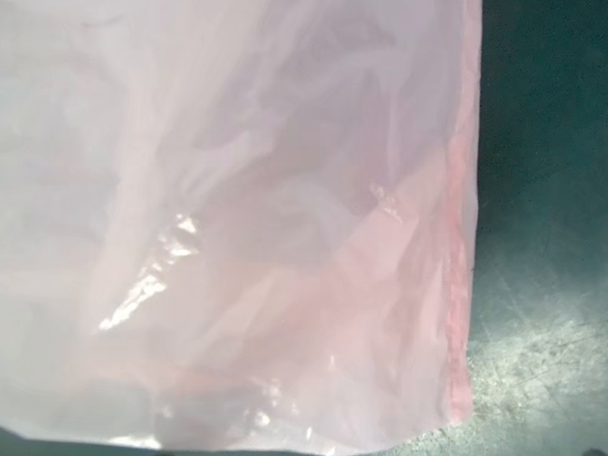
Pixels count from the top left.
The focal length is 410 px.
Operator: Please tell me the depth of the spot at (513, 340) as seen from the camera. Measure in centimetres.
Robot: That's 15.9 cm.
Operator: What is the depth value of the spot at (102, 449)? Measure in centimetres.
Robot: 30.4 cm or so.
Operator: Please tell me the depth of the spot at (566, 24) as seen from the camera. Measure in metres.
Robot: That's 0.132 m.
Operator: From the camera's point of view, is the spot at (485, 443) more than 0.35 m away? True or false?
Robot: False.
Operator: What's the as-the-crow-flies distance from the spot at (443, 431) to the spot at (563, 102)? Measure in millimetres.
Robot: Just about 144 mm.
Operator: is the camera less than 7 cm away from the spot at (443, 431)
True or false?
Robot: False.
